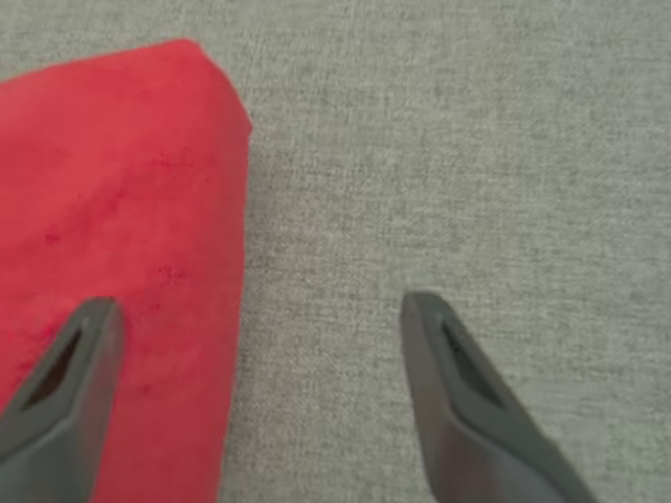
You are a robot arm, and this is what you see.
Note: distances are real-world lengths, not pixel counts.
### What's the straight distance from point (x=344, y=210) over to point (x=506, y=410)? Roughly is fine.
8 cm.

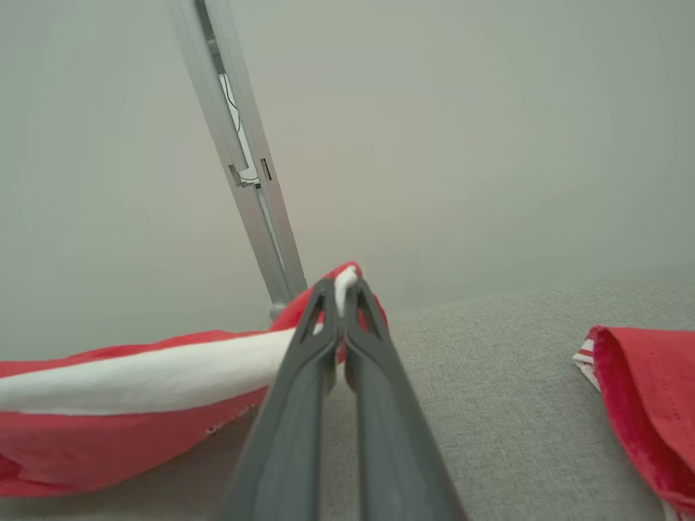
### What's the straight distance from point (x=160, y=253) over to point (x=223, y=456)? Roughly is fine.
49 cm.

